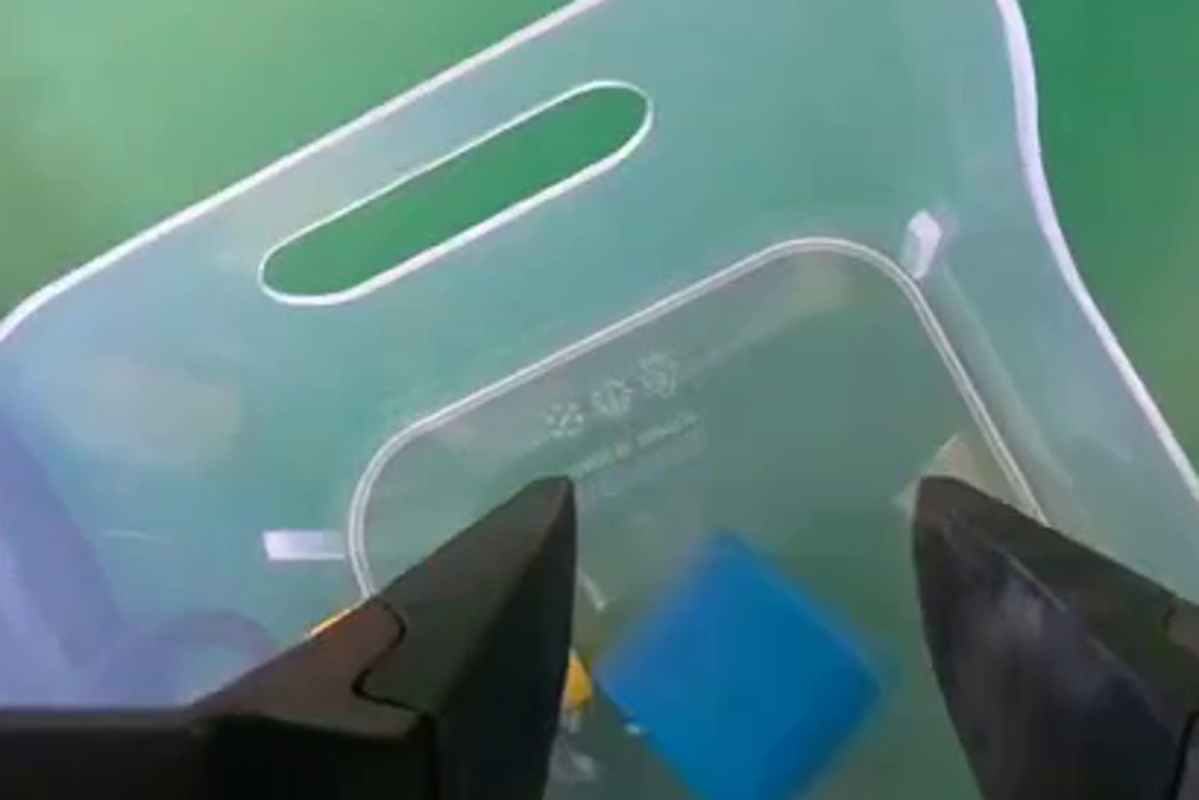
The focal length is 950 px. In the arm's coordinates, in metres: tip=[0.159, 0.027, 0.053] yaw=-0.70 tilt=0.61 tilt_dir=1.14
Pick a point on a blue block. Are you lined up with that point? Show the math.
Blue block: at (737, 660)
Going straight down, the gripper lands at: (793, 549)
Error right in the image ≈ -0.007 m
Error up in the image ≈ -0.018 m
Image right, in the arm's axes = (cos(yaw), sin(yaw)) = (cos(-0.70), sin(-0.70)) = (0.765, -0.644)
Image up, in the arm's axes = (-sin(yaw), cos(yaw)) = (0.644, 0.765)
Move = error right × image right + error up × image up = -0.007 × (0.765, -0.644) + (-0.018) × (0.644, 0.765) = (-0.017, -0.009) m
New position = tip + move = (0.159, 0.027) + (-0.017, -0.009) = (0.142, 0.018) m
Length of the move = √((-0.017)² + (-0.009)²) = 0.019 m
Lined up (within 0.02 m)? 0.019 < 0.02, so yes
